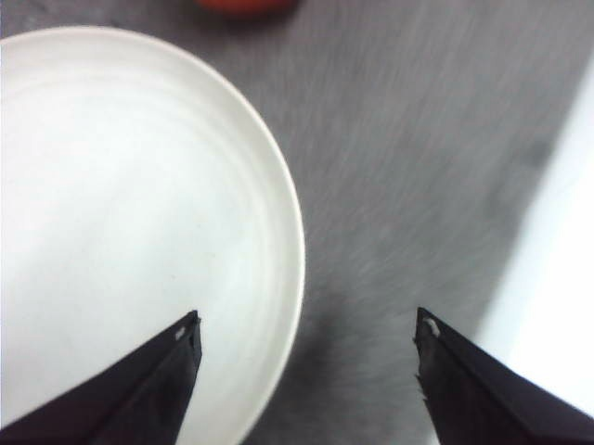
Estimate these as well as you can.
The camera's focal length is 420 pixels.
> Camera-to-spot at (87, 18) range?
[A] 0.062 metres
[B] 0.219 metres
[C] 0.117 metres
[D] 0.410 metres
B
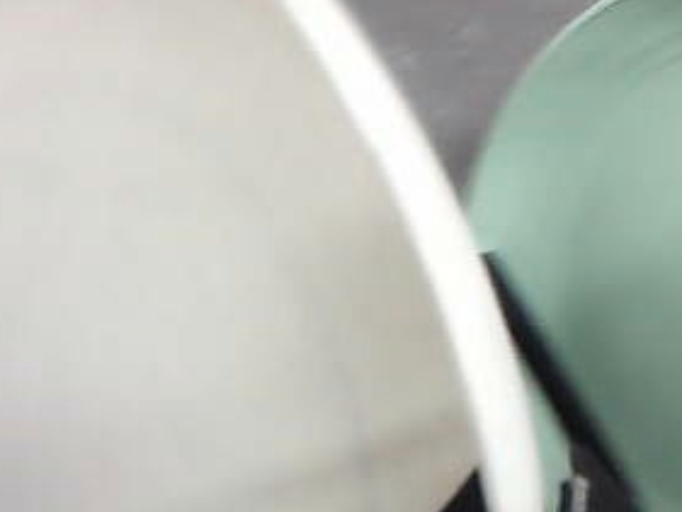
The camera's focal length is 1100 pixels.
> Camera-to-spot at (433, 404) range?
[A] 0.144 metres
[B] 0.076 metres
A
